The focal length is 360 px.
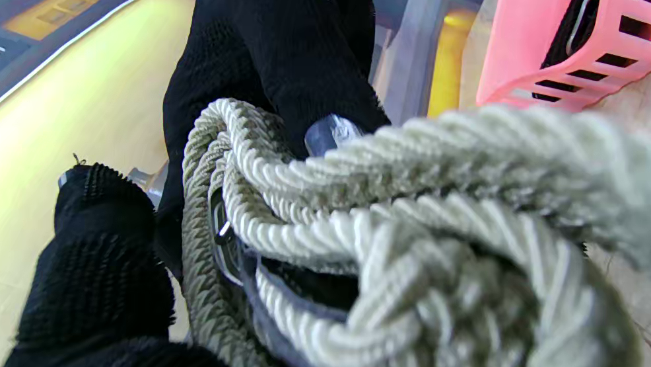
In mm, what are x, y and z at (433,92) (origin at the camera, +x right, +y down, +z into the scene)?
(211, -176, 699)

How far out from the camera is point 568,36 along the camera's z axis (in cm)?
26.2

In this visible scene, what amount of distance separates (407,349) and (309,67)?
0.060m

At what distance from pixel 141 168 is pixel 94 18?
0.321m

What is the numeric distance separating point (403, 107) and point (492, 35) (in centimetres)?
33.0

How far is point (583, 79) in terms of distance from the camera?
0.245m

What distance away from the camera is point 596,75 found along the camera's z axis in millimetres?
237

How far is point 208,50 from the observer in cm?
12.5

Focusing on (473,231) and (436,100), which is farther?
(436,100)

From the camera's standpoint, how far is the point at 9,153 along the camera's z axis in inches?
18.13

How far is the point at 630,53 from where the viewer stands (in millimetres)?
209

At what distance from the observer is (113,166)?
47.7cm

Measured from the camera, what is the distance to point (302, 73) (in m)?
0.081

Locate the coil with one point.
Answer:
(399, 270)

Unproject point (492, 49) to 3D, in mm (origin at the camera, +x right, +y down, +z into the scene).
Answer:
(151, -121, 323)

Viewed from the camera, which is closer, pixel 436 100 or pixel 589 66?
pixel 589 66

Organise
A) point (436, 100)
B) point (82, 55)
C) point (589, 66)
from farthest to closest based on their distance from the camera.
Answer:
1. point (436, 100)
2. point (82, 55)
3. point (589, 66)

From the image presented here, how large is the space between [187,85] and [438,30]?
2.567ft
